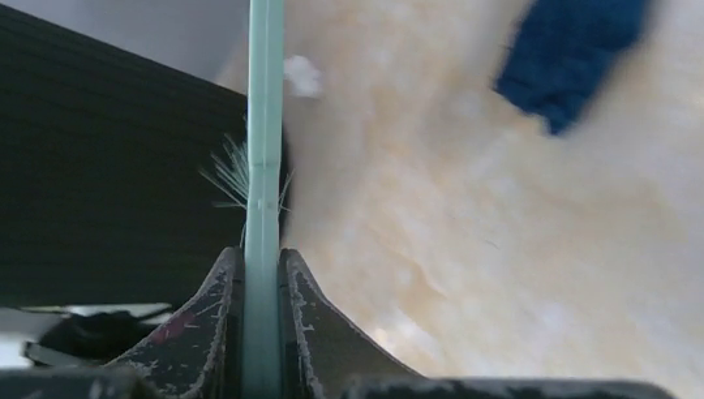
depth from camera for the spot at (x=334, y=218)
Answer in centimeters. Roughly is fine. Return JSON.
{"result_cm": 39}

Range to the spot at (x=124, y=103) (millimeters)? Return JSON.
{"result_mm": 349}

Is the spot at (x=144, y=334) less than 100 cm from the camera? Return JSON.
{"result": true}

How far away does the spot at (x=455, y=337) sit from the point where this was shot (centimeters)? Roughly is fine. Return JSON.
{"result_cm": 30}

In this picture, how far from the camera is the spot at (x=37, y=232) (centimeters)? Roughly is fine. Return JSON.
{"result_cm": 32}

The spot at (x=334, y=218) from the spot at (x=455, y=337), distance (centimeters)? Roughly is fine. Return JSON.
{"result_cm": 13}

